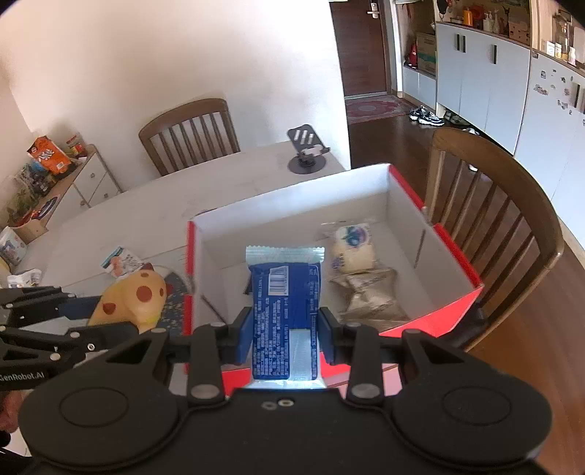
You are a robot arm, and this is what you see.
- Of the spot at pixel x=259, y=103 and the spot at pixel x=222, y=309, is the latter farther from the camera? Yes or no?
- no
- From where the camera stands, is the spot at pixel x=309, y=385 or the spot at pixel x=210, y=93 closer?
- the spot at pixel x=309, y=385
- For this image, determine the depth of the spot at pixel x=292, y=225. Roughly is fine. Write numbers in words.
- fifteen inches
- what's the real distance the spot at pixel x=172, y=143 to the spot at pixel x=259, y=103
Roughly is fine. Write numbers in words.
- eighteen inches
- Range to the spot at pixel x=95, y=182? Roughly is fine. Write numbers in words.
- forty-two inches
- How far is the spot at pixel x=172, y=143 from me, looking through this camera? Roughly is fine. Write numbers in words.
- forty-six inches
